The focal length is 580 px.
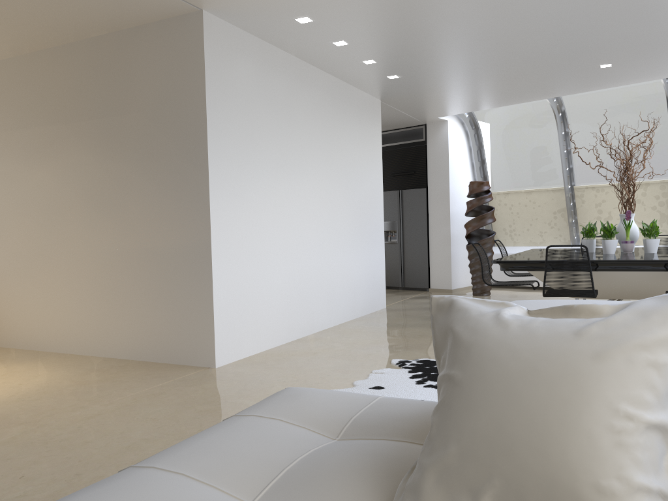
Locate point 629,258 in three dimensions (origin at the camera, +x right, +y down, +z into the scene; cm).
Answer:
(273, 8, 534)

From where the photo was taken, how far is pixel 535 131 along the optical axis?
31.9 ft

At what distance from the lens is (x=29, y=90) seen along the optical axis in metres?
5.61

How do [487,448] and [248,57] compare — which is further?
[248,57]

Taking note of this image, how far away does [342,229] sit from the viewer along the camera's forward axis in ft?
22.7

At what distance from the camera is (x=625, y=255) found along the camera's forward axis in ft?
19.4

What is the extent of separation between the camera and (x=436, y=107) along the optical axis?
8.63 metres

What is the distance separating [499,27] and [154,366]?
14.0 ft

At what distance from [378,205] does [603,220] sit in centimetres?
407

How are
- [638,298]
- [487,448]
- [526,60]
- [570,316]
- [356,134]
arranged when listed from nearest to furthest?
[487,448] → [570,316] → [638,298] → [526,60] → [356,134]

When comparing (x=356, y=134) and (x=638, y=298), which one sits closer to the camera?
(x=638, y=298)

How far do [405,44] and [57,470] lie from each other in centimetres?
469

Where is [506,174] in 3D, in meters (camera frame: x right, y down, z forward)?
(3.07, -1.35, 10.29)

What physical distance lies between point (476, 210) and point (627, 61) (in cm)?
343

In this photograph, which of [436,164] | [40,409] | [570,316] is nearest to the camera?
[570,316]

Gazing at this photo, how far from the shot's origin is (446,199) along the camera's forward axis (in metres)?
9.78

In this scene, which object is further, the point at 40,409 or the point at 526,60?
the point at 526,60

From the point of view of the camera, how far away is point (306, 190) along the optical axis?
20.1 ft

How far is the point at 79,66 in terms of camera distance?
208 inches

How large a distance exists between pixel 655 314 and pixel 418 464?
1.78 feet

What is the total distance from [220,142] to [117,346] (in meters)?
2.07

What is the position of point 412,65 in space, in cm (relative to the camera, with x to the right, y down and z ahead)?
(87, -205, 640)

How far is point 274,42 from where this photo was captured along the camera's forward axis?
5500mm
